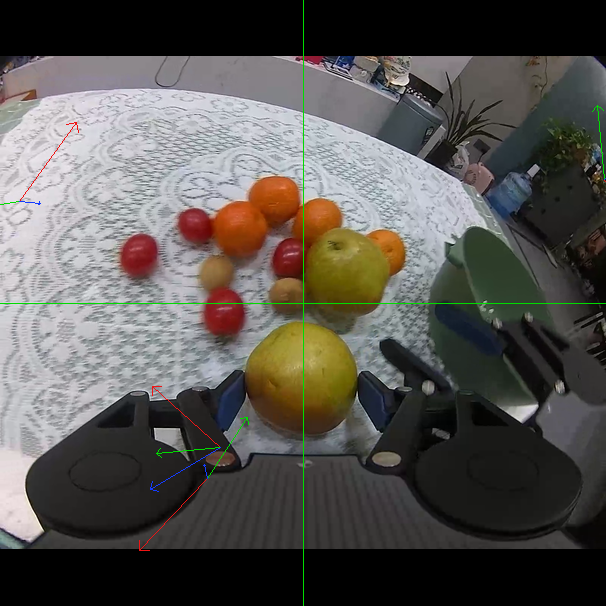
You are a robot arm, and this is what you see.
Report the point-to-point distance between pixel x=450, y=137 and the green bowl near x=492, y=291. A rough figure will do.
1817 mm
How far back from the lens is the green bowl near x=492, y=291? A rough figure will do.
309 mm
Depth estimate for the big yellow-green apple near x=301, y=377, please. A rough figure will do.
118 mm
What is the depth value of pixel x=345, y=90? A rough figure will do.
1154 mm
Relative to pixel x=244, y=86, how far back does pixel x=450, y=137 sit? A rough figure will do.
408 mm
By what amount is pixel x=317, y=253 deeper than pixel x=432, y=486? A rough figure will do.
143 mm
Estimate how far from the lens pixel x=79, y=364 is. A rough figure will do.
140 mm
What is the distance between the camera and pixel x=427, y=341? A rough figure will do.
263 mm
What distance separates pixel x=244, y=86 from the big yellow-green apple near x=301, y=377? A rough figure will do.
1537 mm
